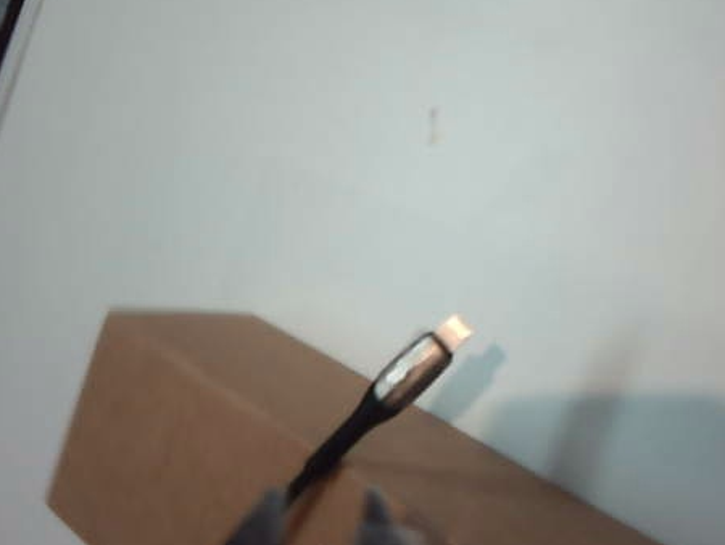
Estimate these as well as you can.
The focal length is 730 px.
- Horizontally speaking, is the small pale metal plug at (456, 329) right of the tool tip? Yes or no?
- Yes
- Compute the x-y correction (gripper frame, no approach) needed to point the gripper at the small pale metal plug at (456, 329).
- Right: 2.4 centimeters, down: 3.2 centimeters.
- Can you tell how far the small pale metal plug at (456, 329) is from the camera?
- Roughly 18.2 centimeters.
